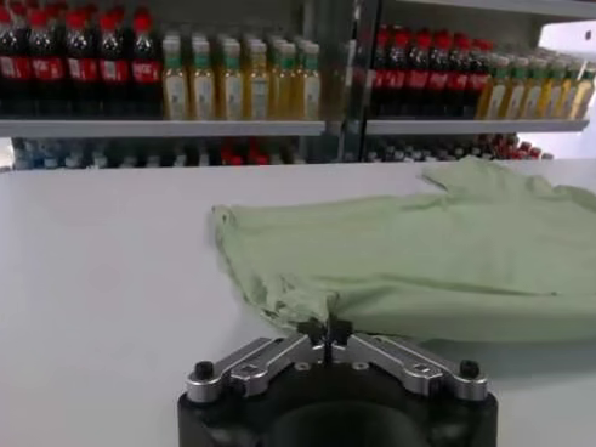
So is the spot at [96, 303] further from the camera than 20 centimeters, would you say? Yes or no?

Yes.

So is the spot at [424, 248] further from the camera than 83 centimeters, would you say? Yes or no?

No.

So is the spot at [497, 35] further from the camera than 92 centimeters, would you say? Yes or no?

Yes.

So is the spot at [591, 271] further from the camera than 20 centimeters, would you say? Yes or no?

Yes.

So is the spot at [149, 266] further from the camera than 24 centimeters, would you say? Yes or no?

Yes.

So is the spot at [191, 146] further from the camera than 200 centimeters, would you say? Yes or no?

No.

